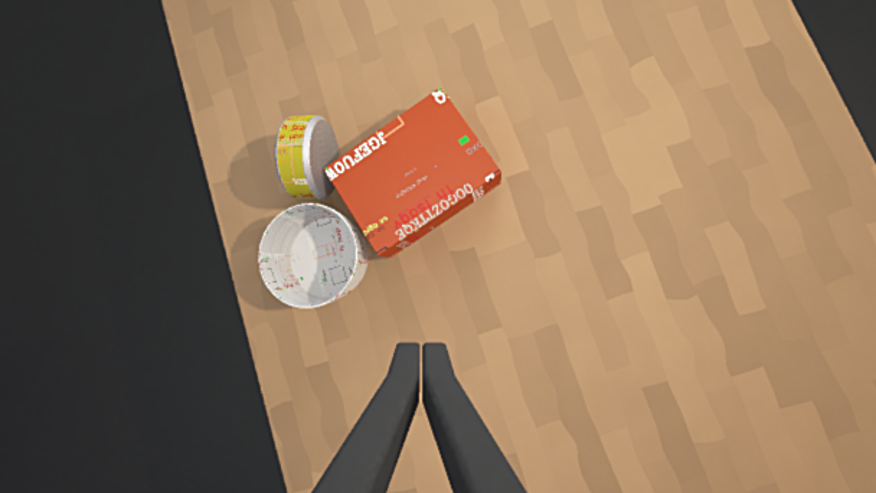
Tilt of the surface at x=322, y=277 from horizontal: 0 deg
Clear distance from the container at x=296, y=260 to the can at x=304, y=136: 0.7 centimeters
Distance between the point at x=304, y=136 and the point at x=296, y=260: 14.6 centimeters
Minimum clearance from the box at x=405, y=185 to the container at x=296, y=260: 0.8 centimeters
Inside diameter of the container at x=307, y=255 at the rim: 10.0 centimeters
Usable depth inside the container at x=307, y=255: 5.3 centimeters
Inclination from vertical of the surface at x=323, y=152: 0 deg
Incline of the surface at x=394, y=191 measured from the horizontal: 0 deg
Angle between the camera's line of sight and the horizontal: 82 deg
